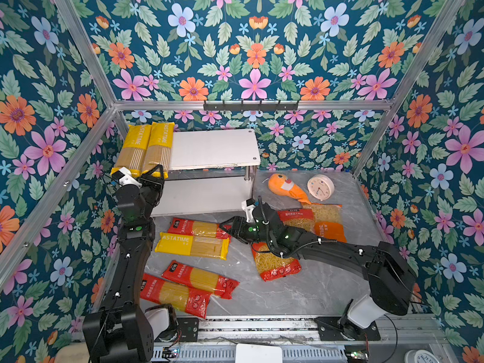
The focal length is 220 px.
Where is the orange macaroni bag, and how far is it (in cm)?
(328, 222), 98.3 cm
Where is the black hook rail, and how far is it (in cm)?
(224, 107), 93.5 cm
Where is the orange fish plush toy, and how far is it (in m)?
(278, 182), 1.066 m
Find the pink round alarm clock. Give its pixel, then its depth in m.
(321, 186), 1.057 m
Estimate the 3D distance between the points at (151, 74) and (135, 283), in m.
0.770
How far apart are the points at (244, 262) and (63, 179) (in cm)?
68.8
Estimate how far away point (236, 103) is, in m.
0.943
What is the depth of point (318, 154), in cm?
118.3
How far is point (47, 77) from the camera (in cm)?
65.8
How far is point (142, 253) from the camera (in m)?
0.539
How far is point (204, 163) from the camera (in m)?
0.784
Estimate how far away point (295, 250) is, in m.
0.587
